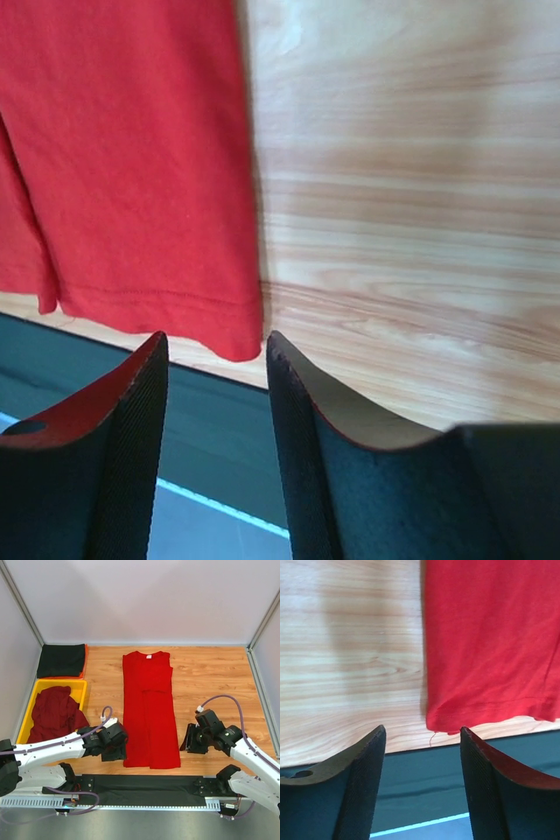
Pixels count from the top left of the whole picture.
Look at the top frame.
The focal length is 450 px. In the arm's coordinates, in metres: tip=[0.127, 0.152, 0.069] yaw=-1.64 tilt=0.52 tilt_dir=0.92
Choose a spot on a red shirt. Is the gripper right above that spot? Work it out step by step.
Red shirt: at (108, 152)
Spot straight below the gripper: (277, 258)
Offset right in the image ≈ -0.080 m
Offset up in the image ≈ 0.037 m
Image right, in the arm's axes = (cos(yaw), sin(yaw)) = (cos(-1.64), sin(-1.64)) = (-0.069, -0.998)
Image up, in the arm's axes = (-sin(yaw), cos(yaw)) = (0.998, -0.069)
Move = offset right × image right + offset up × image up = -0.080 × (-0.069, -0.998) + 0.037 × (0.998, -0.069) = (0.042, 0.077) m
Goal = tip + move = (0.127, 0.152) + (0.042, 0.077) = (0.169, 0.229) m
Length of the move = √(0.042² + 0.077²) = 0.088 m
Lined up (within 0.02 m)? 0.088 ≥ 0.02, so no
